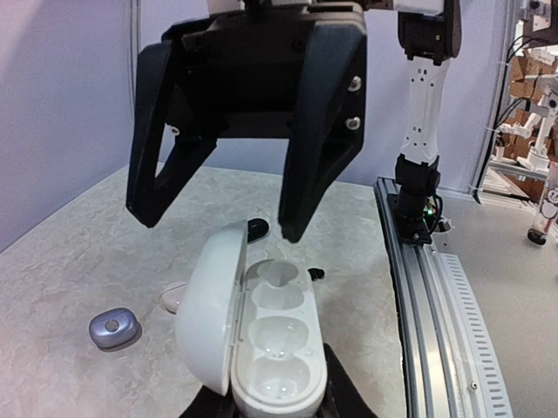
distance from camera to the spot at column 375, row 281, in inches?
16.7

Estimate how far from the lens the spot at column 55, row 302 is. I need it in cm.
33.2

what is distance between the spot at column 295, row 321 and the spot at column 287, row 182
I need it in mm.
40

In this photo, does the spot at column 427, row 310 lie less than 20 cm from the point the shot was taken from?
no

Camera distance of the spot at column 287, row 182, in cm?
8.7

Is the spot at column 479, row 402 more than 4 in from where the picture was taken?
yes

